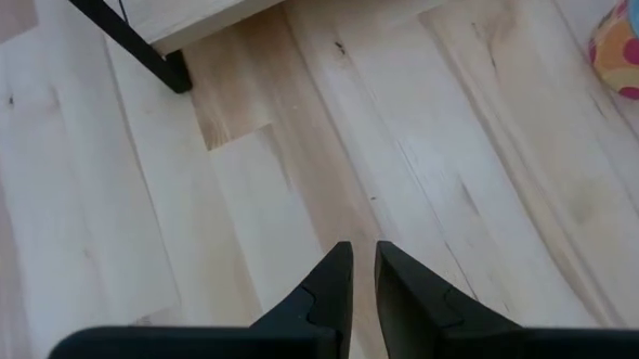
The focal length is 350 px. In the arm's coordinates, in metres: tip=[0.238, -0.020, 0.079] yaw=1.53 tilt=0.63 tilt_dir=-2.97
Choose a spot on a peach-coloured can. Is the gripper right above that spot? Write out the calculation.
Peach-coloured can: at (631, 58)
Spot straight below the gripper: (373, 270)
Error right in the picture ~ 0.133 m
Error up in the picture ~ 0.104 m
Picture right, in the arm's axes = (cos(yaw), sin(yaw)) = (cos(1.53), sin(1.53)) = (0.041, 0.999)
Picture up, in the arm's axes = (-sin(yaw), cos(yaw)) = (-0.999, 0.041)
Move = error right * picture right + error up * picture up = 0.133 * (0.041, 0.999) + 0.104 * (-0.999, 0.041) = (-0.098, 0.137) m
New position = tip + move = (0.238, -0.020) + (-0.098, 0.137) = (0.140, 0.117) m
Distance to move = sqrt((-0.098)**2 + 0.137**2) = 0.168 m
Lined up (within 0.02 m)? 0.168 >= 0.02, so no
